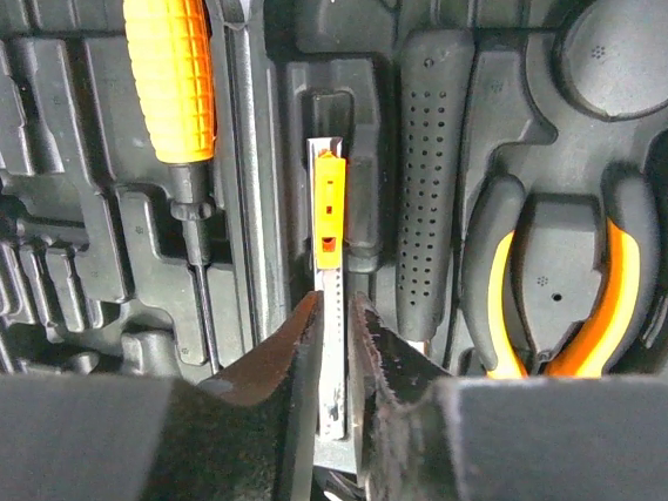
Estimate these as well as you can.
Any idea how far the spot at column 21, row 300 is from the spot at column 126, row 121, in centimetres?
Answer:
They're about 10.8 centimeters apart.
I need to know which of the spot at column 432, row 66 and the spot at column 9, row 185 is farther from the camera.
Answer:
The spot at column 9, row 185 is farther.
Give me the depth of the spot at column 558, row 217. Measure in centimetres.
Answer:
Close to 14.4 centimeters.
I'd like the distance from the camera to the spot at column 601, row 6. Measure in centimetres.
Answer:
12.0 centimeters.
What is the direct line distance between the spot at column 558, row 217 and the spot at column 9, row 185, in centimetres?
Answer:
It's about 23.3 centimeters.
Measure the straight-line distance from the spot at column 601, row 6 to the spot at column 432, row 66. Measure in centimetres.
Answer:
Best guess: 4.6 centimeters.
